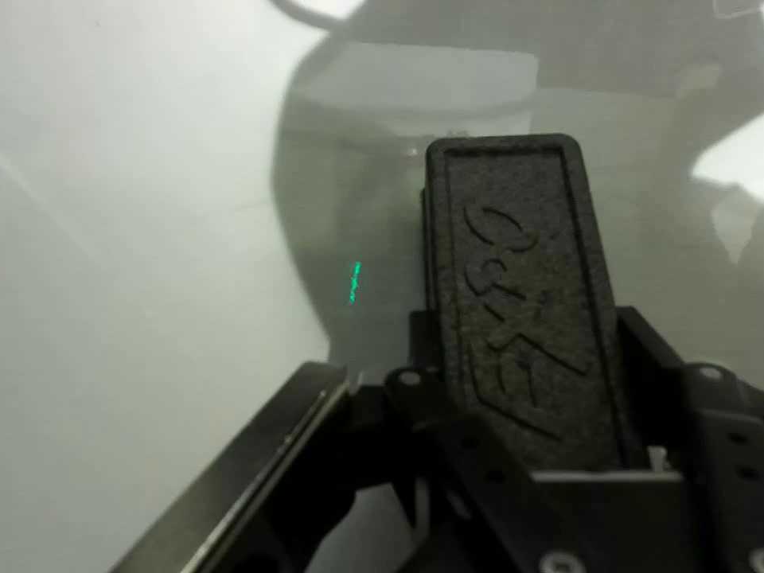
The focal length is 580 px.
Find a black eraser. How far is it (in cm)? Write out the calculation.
Position in the image: (525, 299)
Edge pixels: (437, 324), (610, 289)
Apparent span = √((610 − 437)² + (324 − 289)²) = 177 px
Real span ≈ 4.8 cm
Distance = focal length × real span ÷ apparent span = 580 × 4.8 ÷ 177 = 15.7 cm
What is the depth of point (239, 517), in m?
0.084
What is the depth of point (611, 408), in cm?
14.3
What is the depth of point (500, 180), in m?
0.176
